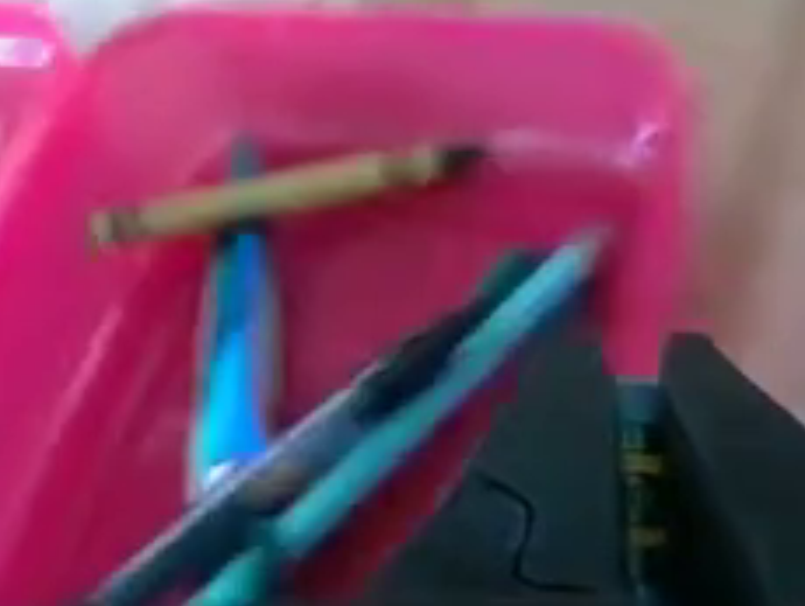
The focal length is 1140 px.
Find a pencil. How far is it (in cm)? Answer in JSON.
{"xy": [341, 180], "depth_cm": 24.8}
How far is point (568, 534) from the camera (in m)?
0.067
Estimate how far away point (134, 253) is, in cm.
26.3
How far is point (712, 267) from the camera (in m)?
0.238
